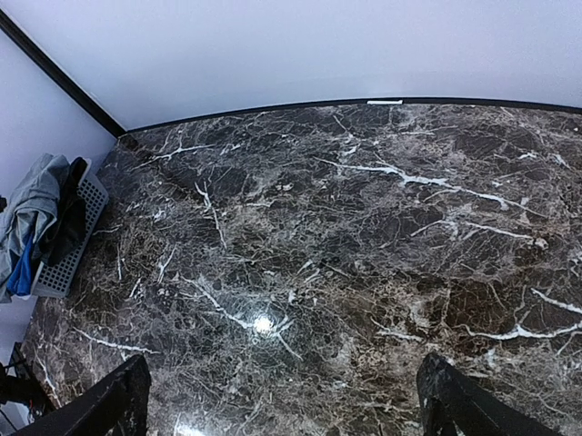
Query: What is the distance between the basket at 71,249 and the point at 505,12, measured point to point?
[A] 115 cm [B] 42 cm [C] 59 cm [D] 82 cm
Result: D
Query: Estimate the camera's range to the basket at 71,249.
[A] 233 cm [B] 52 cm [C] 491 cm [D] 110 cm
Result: B
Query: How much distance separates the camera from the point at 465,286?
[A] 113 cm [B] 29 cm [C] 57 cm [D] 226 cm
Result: B
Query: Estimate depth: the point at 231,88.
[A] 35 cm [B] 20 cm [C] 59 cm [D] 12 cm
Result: C
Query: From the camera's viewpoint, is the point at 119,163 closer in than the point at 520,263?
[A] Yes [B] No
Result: B
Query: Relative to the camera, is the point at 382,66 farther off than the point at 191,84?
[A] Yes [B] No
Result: B
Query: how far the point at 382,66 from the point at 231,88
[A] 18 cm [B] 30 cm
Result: B
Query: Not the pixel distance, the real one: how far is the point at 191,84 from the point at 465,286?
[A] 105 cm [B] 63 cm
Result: B
